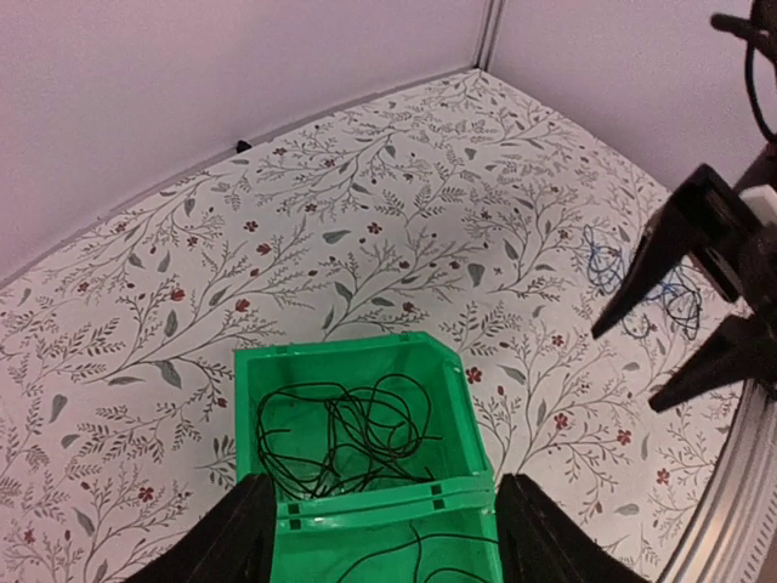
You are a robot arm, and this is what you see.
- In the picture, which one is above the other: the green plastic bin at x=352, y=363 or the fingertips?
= the green plastic bin at x=352, y=363
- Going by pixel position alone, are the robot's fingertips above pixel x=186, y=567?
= yes
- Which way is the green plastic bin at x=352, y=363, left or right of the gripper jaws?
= left
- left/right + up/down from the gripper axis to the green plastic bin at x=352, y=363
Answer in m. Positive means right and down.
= -0.025, 0.097
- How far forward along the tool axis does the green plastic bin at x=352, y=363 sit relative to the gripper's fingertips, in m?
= 0.189
